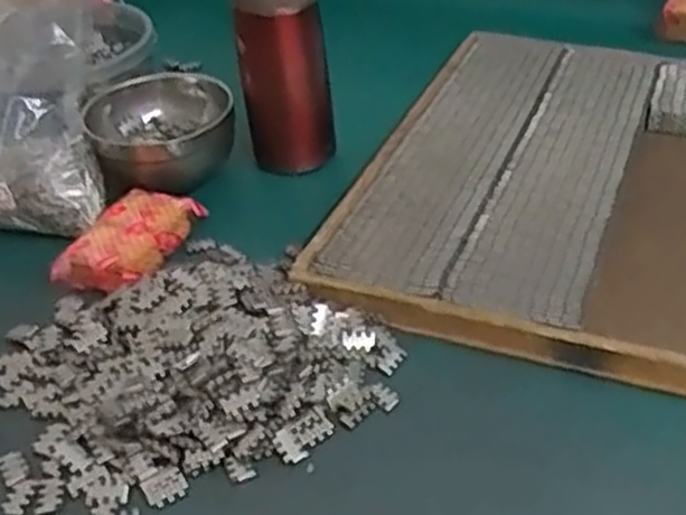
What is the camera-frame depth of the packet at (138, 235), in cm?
54.6
